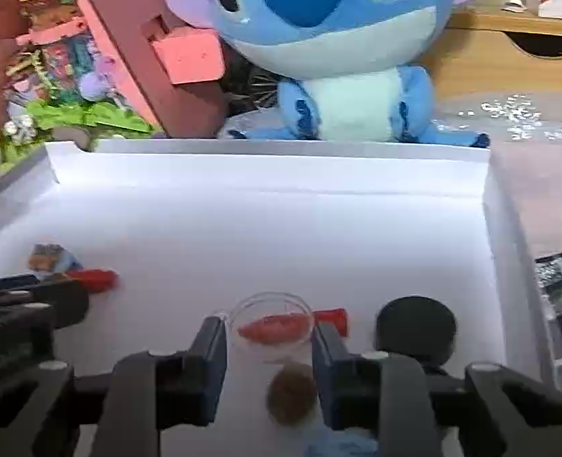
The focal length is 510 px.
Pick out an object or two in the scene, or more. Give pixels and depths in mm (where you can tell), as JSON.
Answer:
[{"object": "tray", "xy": [274, 158], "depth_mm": 293}, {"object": "black round cap", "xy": [415, 324], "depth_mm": 195}, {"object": "small clear round cup", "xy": [272, 321]}]

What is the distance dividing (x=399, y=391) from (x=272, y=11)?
0.740 ft

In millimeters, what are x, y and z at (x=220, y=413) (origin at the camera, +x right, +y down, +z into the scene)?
(-22, 68, 177)

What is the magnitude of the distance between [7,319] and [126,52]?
0.227 meters

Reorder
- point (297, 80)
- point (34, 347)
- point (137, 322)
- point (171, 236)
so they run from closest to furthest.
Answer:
point (34, 347), point (137, 322), point (171, 236), point (297, 80)

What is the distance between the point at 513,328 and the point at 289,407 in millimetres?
92

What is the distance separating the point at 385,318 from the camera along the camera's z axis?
199 millimetres

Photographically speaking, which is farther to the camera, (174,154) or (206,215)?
(174,154)

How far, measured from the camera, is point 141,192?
0.312m

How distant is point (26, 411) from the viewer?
0.068 meters

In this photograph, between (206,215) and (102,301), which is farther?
(206,215)

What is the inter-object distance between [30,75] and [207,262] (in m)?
0.213

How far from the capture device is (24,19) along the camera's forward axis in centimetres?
30.7

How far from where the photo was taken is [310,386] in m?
0.174

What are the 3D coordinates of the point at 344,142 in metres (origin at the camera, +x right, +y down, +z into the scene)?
(0.036, -0.049, 0.284)

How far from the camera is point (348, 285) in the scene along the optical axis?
0.228 m

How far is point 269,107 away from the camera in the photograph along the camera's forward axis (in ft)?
1.335

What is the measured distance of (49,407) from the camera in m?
0.071
